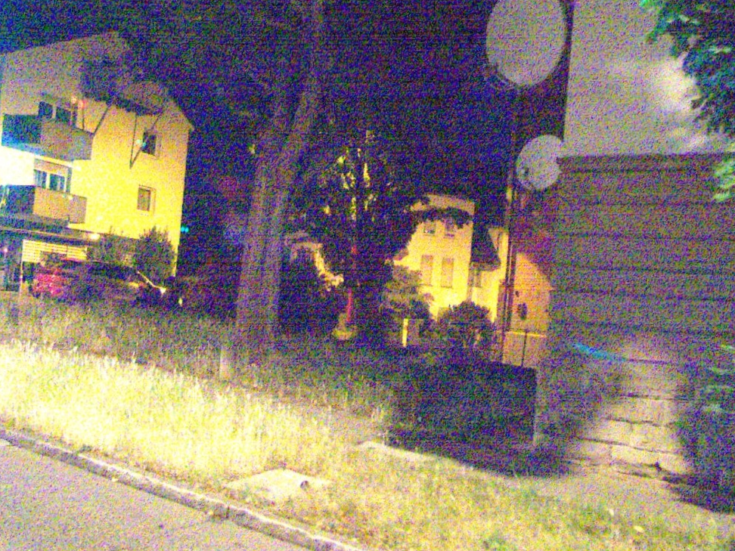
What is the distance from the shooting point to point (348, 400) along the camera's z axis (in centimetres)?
929

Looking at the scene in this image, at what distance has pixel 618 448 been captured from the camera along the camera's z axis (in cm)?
720

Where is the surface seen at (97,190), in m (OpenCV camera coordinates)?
(-12.28, -3.69, 33.35)

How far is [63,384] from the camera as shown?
22.3ft

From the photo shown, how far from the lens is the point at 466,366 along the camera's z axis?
14.4 meters

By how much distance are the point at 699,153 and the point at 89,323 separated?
10.2 metres

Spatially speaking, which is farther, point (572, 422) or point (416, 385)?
point (416, 385)

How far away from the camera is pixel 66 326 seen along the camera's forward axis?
12031mm

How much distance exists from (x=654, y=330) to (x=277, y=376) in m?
5.17

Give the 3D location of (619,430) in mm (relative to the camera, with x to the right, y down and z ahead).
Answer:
(2393, 1423, 7207)

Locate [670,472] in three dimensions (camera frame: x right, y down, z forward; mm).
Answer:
(2786, 1750, 6996)

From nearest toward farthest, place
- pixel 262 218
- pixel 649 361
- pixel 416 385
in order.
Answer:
pixel 649 361
pixel 416 385
pixel 262 218

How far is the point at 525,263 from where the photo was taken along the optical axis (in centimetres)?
2249

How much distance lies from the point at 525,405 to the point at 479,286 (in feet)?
111

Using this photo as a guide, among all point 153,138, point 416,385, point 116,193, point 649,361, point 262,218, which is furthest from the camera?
point 153,138

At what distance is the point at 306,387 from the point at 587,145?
4.76 metres

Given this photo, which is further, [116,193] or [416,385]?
[116,193]

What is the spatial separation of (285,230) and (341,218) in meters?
9.32

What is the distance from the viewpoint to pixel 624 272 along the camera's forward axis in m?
7.36

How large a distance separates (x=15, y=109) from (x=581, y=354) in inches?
1116

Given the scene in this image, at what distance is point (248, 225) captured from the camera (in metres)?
12.3

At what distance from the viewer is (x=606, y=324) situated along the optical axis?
740cm

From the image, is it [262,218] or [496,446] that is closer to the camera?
[496,446]
